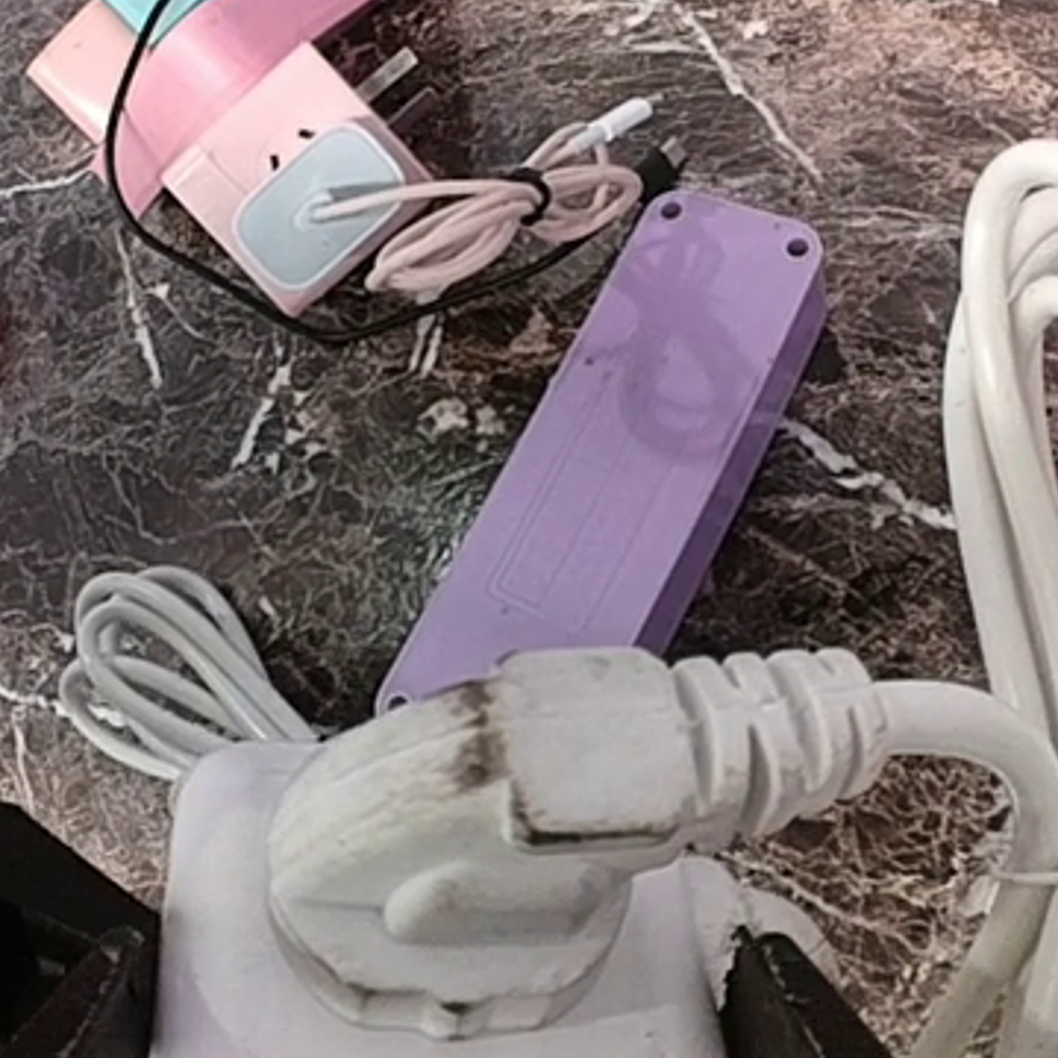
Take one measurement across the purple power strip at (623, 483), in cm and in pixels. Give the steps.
Physical size ≈ 5.4 cm
Opposite edges: (526, 430), (722, 538)
Size in pixels = √((722 − 526)² + (538 − 430)²) = 224 px
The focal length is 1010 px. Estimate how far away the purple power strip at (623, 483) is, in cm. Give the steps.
Distance = focal length × physical size / size in pixels = 1010 × 5.4 / 224 = 24.3 cm
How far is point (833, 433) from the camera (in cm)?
25.0
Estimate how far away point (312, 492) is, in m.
0.319
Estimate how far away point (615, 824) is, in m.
0.072
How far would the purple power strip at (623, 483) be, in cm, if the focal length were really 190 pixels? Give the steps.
Distance = focal length × physical size / size in pixels = 190 × 5.4 / 224 = 4.6 cm
